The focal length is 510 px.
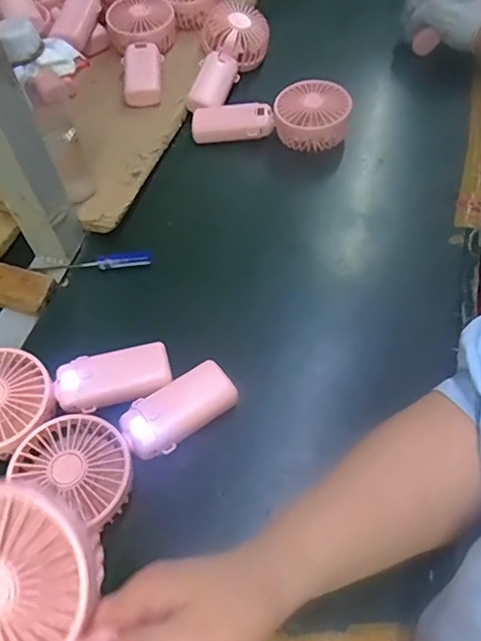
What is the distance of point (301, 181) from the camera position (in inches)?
22.54

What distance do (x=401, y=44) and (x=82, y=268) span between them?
21.81 inches

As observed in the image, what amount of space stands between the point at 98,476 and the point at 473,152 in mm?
529

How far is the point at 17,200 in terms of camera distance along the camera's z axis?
457 millimetres

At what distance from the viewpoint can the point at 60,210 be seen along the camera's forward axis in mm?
488

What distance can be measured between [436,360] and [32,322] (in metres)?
0.380

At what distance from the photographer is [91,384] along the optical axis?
42.1 centimetres

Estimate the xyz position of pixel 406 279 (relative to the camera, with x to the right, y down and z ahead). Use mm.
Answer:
(165, -41, 508)

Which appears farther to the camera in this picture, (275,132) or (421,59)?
(421,59)

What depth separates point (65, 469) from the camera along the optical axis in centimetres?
37.4

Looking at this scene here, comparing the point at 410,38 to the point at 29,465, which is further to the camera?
the point at 410,38

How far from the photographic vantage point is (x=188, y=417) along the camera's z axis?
1.341ft

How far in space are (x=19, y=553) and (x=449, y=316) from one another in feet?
1.311

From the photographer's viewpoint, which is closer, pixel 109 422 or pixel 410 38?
pixel 109 422

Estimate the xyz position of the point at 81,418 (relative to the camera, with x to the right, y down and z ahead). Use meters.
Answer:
(-0.123, 0.076, 0.398)

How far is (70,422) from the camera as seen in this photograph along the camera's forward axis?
1.301 feet

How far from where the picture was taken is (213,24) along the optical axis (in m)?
0.668

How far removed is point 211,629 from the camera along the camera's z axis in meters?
0.242

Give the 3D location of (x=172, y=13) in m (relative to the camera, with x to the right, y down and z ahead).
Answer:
(-0.088, -0.397, 0.663)

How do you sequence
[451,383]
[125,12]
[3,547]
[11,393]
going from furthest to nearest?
[125,12]
[11,393]
[451,383]
[3,547]

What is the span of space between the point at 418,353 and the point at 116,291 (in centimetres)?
29.9

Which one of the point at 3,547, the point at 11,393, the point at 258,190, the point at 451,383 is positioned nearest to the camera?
the point at 3,547

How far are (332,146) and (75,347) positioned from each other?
0.361 m
